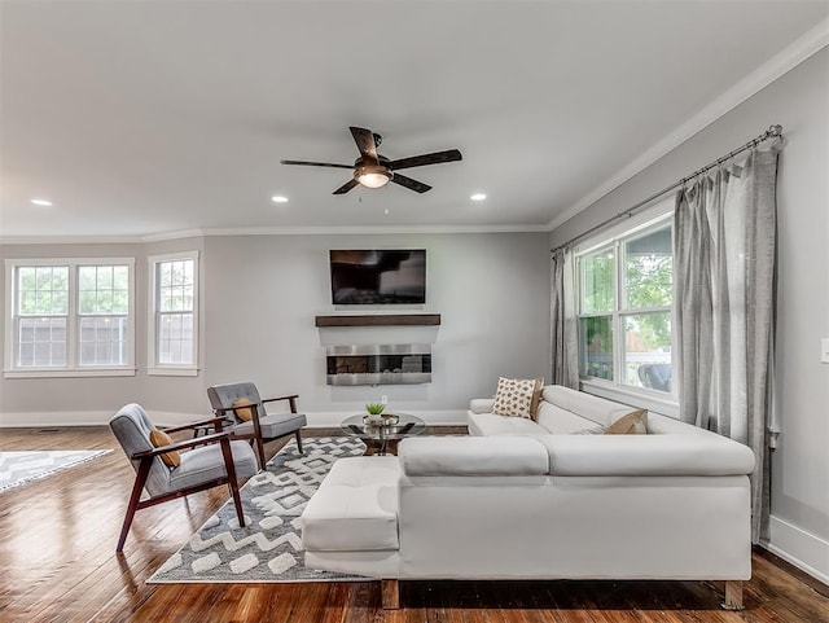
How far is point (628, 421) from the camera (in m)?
2.57
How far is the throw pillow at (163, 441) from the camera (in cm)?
283.8
